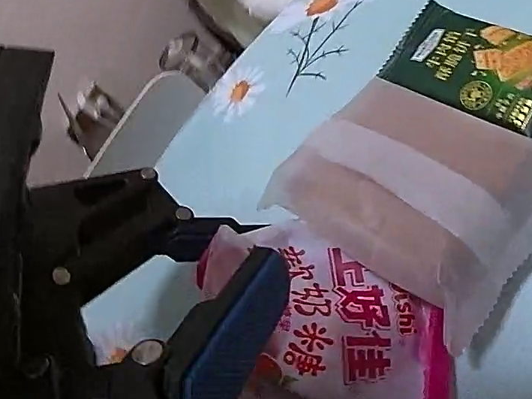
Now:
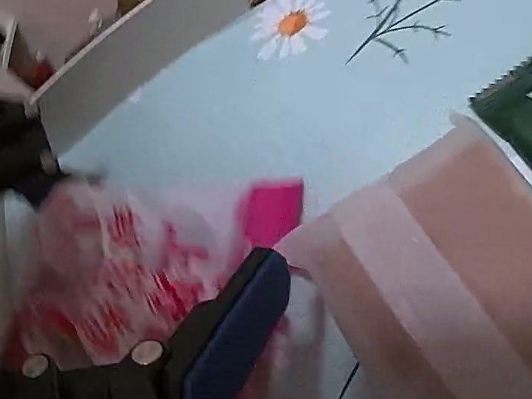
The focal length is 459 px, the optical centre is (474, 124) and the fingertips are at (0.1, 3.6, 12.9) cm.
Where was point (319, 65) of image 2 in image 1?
[268, 108]
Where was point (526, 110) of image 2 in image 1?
[411, 68]
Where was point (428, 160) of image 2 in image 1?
[358, 101]
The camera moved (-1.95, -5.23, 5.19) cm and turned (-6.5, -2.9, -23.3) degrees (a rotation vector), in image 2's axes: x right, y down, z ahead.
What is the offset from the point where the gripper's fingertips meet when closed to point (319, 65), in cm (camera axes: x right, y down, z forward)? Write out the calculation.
Same point in image 1: (268, 108)
Lens distortion: too large to triangulate
Estimated depth: about 18.2 cm
Right of the camera: about -6.4 cm
Down from the camera: about -2.4 cm
Offset = (right, down, depth) - fingertips = (-6.4, -2.4, 18.2) - (0.1, 3.6, 12.9) = (-6.5, -6.0, 5.3) cm
Would closing now pinch that exact spot? no
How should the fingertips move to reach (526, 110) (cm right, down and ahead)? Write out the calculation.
Same point in image 1: (411, 68)
Lens distortion: small
Without the rotation = (411, 68) rotated by (6.5, 2.9, 23.3) degrees = (471, 0)
Disparity in y = 0 - 110 = -110 px
Pixels from centre = 0 - 124 = -124 px
Depth = (focal length * move down - pixels from centre * move ahead) / disparity = (459 * (-5.23) - (-124) * 5.19) / (-110) = (-2400.57 - (-643.56)) / (-110) = -1757.01 / (-110) = 16.0 cm
Right of the camera = (x - centre x) * depth / focal length = (526 - 474) * 16.0 / 459 = 1.8 cm
Down from the camera = (y - centre y) * depth / focal length = (110 - 124) * 16.0 / 459 = -0.5 cm
Offset = (right, down, depth) - fingertips = (1.8, -0.5, 16.0) - (0.1, 3.6, 12.9) = (1.7, -4.1, 3.1) cm
Would closing now pinch that exact spot? no
